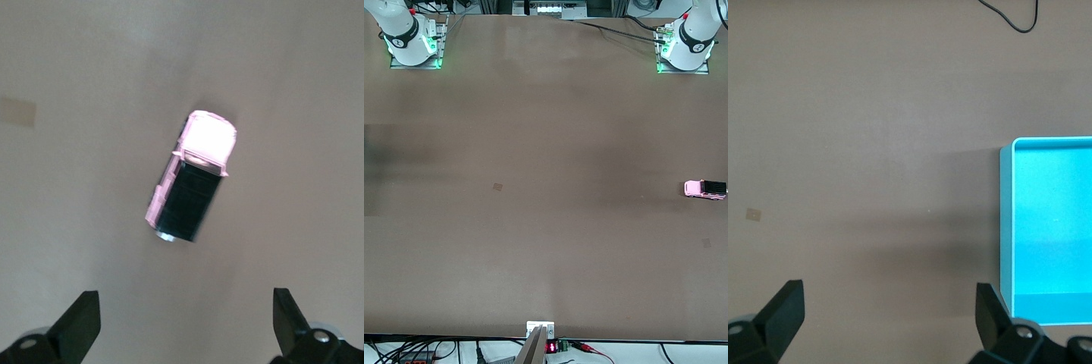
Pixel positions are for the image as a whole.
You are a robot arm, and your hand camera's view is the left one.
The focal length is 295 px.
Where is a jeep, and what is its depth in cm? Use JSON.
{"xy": [193, 176], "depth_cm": 27.1}
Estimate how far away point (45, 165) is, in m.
0.285
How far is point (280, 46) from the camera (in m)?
0.305
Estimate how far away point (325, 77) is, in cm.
32.3
